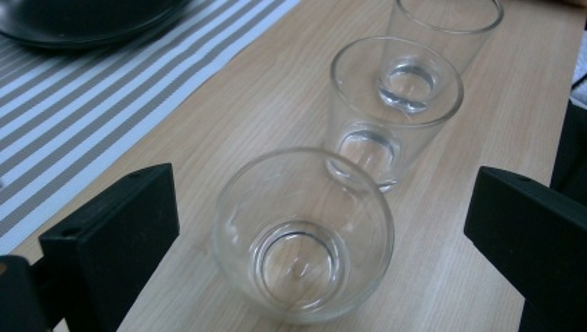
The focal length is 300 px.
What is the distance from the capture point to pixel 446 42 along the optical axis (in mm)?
201

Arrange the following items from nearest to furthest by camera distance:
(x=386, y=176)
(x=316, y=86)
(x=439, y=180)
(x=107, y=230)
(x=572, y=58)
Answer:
(x=107, y=230)
(x=386, y=176)
(x=439, y=180)
(x=316, y=86)
(x=572, y=58)

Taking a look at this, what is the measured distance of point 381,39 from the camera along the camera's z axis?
0.619ft

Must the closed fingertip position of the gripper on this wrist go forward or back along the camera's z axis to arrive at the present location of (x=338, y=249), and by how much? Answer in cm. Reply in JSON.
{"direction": "forward", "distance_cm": 8.5}

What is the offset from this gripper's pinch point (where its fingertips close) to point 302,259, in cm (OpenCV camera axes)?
(-0.4, 5.3, 8.1)

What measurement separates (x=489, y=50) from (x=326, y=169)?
23.0 cm

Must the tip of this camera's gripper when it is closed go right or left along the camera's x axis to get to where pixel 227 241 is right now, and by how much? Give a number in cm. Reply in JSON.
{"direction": "left", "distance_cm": 5.4}

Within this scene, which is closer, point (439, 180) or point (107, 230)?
point (107, 230)

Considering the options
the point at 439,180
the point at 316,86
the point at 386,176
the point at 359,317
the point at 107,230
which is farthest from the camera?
the point at 316,86

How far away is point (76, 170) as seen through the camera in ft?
0.758

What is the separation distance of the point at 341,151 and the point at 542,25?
1.024 feet

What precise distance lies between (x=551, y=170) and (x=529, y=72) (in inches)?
4.51

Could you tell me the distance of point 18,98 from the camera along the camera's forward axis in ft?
0.882

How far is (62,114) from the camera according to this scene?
0.261m

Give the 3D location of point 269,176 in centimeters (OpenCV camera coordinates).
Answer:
(-1.9, 0.8, 23.1)

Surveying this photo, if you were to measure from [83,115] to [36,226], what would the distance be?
10.0 centimetres

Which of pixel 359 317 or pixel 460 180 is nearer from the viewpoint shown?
pixel 359 317

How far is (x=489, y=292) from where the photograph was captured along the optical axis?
0.618 ft

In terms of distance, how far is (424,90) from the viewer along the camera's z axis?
20.4cm

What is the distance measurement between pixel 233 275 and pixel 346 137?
0.368 feet

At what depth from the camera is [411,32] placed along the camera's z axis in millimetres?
210

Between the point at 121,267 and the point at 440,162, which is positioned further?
the point at 440,162

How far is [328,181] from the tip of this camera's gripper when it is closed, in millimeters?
115

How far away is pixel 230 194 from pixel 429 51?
163mm

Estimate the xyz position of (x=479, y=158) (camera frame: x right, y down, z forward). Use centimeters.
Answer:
(15.0, -0.6, 24.1)

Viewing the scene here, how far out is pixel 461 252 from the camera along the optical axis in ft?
0.662

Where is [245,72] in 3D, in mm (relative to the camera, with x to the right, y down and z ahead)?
(-46, -90, 289)
